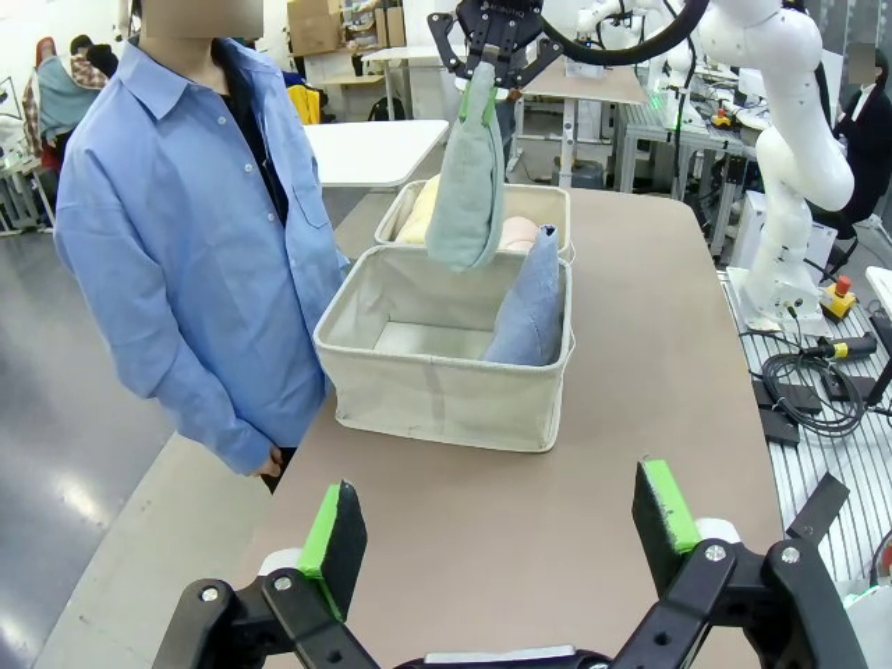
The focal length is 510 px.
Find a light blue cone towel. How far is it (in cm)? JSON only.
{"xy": [463, 237], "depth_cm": 48.9}
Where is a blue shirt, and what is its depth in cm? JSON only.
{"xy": [209, 293], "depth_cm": 65.5}
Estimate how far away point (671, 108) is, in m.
2.425
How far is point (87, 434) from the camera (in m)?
1.759
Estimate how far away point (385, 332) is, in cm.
75.7
